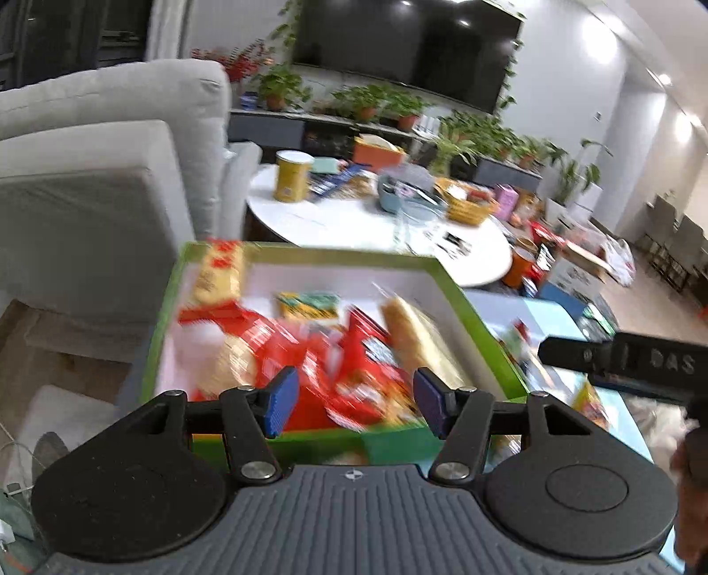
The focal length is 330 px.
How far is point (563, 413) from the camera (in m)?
0.08
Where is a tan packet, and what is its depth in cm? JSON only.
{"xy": [412, 336], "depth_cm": 26.9}
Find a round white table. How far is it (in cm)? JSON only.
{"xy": [354, 221], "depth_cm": 76.5}
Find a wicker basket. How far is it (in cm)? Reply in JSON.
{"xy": [469, 208], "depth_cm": 87.0}
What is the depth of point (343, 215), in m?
0.78
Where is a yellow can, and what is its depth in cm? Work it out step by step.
Position in the image: (292, 177)
Edges: (276, 175), (308, 178)
Apparent size = sqrt((308 - 276)^2 + (178 - 175)^2) = 32 px
True size ≈ 7.6 cm
Distance from the camera = focal length * true size / apparent size = 330 * 7.6 / 32 = 78.4 cm
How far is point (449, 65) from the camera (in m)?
1.90
